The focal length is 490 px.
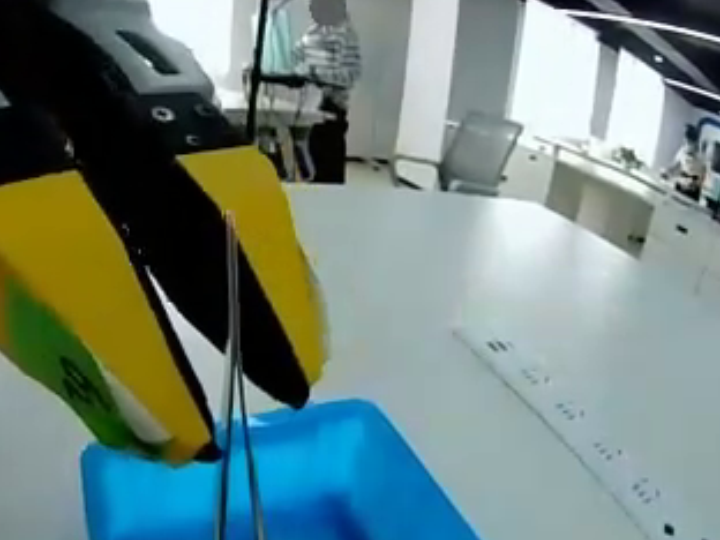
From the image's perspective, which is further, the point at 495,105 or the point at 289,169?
the point at 495,105

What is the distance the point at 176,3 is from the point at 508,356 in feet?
13.75

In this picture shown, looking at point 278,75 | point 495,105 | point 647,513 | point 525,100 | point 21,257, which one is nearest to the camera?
point 21,257

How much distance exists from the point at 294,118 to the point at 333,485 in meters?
2.10

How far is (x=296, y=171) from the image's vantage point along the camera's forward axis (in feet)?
7.73

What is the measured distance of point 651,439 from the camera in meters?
0.31

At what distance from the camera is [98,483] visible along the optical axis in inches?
5.20

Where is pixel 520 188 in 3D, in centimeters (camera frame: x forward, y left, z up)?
(299.3, -103.9, 54.0)

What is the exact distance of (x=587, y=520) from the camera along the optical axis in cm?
22.6

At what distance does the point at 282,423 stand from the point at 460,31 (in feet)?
13.81

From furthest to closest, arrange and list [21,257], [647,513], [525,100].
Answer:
[525,100] > [647,513] > [21,257]

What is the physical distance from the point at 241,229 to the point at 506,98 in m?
4.62

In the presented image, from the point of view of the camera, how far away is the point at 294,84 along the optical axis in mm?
1804

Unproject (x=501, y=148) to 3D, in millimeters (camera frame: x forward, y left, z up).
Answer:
(2380, -740, 625)

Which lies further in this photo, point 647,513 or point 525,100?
point 525,100

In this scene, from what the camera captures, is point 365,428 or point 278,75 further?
point 278,75

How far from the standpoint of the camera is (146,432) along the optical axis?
58 mm

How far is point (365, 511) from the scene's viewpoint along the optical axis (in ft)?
0.63

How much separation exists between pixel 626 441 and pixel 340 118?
2.36 m

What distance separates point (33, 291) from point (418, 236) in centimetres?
57.8

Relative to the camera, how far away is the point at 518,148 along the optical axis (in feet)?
9.80

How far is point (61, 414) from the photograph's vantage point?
217mm

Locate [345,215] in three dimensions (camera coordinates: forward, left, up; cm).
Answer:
(64.2, 1.8, 7.1)
